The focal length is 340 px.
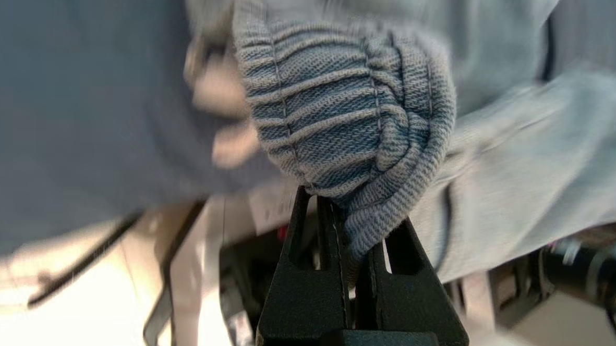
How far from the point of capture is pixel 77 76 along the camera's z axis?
0.733ft

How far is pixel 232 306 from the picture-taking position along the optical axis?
2.167 ft

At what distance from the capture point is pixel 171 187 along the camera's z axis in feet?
0.94

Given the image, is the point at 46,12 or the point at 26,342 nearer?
the point at 46,12

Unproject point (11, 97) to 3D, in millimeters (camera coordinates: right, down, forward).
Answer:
(-181, -46, 211)

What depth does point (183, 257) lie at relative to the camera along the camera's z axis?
0.60 m

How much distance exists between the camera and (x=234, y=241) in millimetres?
640

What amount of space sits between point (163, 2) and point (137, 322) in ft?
1.83

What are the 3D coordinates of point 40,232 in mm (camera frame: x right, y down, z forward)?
(-193, 43, 247)

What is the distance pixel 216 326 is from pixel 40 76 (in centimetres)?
56.3

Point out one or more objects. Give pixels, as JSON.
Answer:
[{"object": "gathered waistband", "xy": [344, 127]}]

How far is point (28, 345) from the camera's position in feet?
2.31

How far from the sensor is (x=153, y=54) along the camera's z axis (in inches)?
9.53

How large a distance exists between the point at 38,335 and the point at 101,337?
0.650 feet

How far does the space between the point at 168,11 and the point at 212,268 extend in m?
0.49

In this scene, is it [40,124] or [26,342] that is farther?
[26,342]

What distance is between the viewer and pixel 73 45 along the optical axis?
0.722ft
